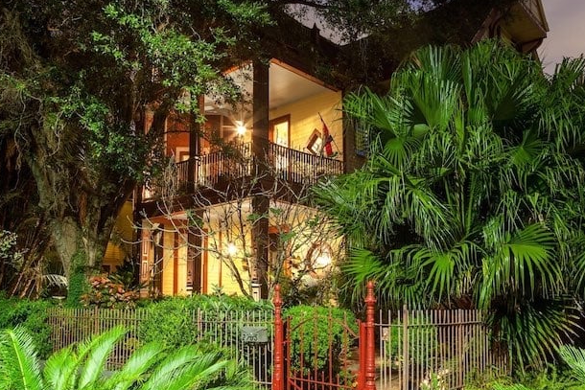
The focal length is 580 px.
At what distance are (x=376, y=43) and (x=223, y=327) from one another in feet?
30.3

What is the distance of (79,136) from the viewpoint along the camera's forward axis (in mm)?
11382

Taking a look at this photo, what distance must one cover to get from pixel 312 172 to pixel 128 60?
21.5ft

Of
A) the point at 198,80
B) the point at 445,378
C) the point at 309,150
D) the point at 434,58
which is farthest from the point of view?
the point at 309,150

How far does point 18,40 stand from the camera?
422 inches

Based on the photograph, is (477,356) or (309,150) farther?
(309,150)

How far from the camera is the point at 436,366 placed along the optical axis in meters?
6.13

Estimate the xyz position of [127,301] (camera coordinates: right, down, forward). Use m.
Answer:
(-3.06, 1.97, 10.54)

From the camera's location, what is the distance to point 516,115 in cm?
698

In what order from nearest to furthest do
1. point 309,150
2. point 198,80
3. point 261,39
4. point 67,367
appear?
1. point 67,367
2. point 198,80
3. point 261,39
4. point 309,150

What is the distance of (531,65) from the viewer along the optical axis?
24.4ft

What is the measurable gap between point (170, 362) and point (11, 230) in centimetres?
1218

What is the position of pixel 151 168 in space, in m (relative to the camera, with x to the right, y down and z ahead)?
(-2.79, -0.53, 11.27)

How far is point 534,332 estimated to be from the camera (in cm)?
654

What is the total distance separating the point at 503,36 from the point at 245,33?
10959 mm

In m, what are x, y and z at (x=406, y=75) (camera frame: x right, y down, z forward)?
(1.46, -1.54, 7.48)

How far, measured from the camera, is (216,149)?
15.3 meters

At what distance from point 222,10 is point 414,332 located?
22.7ft

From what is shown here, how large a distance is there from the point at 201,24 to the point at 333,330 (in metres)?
6.33

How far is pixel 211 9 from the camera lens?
1015 centimetres

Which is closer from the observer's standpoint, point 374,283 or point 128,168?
point 374,283

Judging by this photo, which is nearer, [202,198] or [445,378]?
[445,378]

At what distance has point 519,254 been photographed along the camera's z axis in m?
6.07
